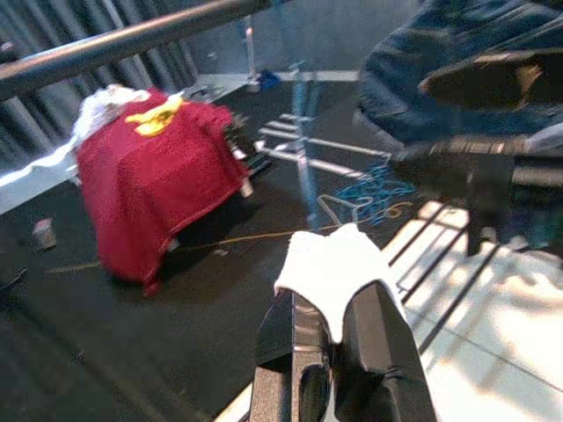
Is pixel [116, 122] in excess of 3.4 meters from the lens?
no

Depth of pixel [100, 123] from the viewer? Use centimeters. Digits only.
173

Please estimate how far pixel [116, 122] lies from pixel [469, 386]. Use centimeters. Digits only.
169

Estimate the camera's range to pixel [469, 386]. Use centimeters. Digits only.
88

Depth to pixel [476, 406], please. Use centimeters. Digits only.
84

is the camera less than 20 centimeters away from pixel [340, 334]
yes

